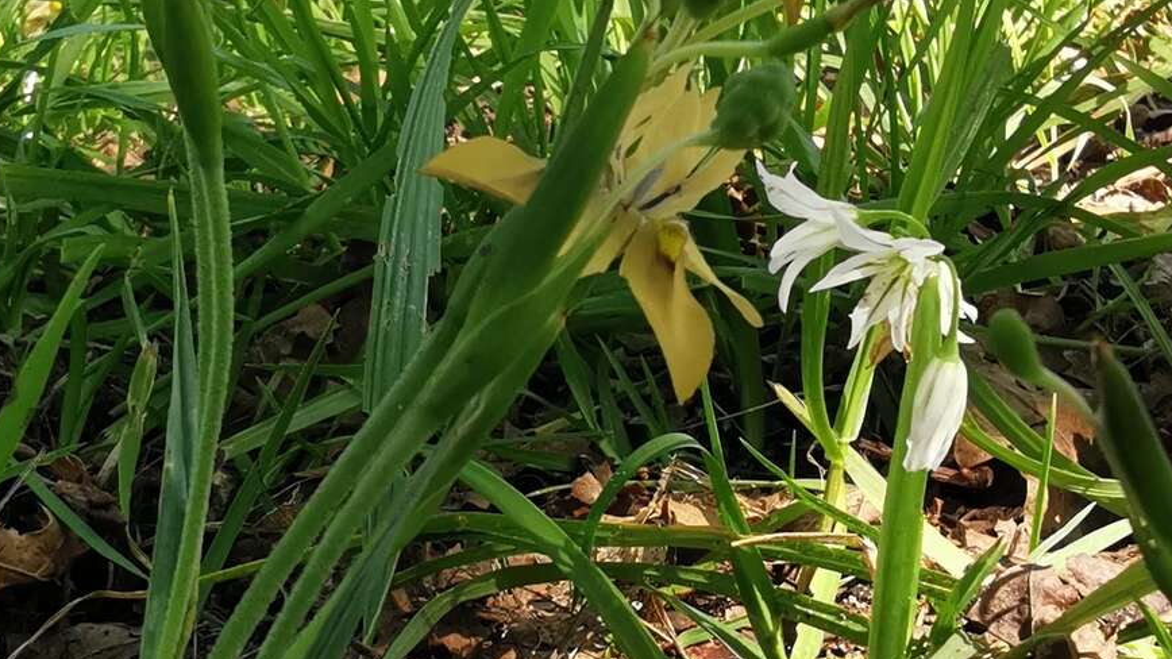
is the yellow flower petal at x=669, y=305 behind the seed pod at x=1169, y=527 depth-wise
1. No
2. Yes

2

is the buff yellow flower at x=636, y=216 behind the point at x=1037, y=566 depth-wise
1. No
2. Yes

1

